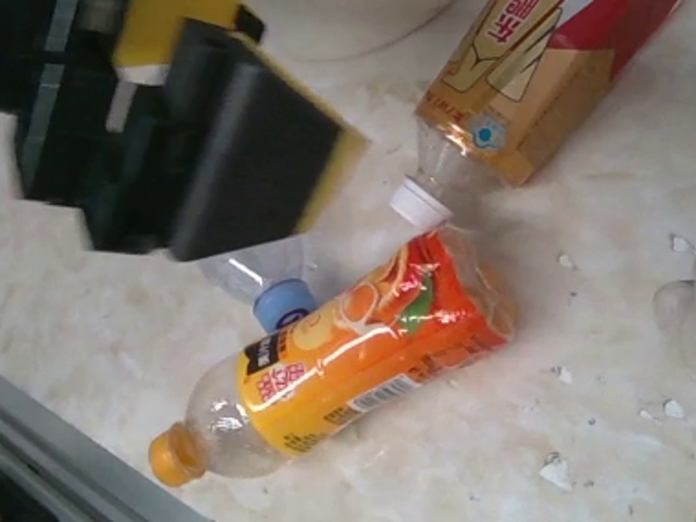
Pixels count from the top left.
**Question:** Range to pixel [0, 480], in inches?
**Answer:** 20.5

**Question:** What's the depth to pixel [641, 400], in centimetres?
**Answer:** 31.2

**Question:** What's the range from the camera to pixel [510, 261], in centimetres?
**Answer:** 36.4

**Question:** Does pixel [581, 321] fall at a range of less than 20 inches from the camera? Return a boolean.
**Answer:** True

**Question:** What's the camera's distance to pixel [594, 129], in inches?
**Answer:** 14.1

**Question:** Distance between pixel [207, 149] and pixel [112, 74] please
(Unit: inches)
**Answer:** 1.2

